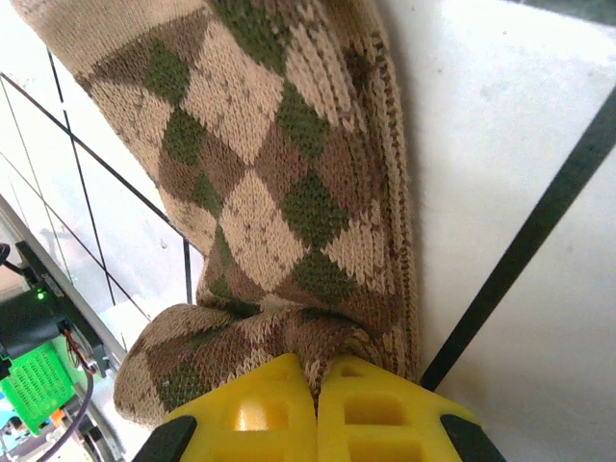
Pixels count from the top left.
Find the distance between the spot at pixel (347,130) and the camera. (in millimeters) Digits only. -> 63
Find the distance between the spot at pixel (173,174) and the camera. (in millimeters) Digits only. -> 108
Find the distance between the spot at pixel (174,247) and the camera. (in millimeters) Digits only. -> 161
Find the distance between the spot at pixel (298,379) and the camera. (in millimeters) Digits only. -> 76
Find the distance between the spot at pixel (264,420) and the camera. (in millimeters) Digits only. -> 72
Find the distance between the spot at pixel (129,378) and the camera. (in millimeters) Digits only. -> 107
